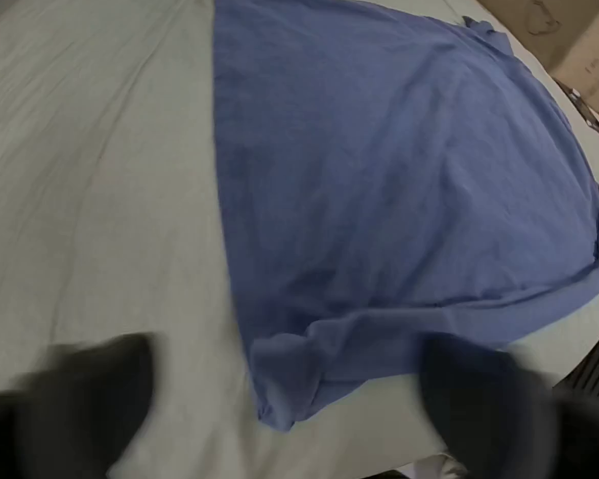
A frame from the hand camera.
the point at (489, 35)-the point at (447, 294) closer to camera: the point at (447, 294)
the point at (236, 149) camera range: 0.189 m
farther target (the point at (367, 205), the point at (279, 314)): the point at (367, 205)
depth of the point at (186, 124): 0.188 m
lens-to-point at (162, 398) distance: 0.126 m
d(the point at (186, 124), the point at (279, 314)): 0.146 m
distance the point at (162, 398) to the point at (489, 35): 0.740 m
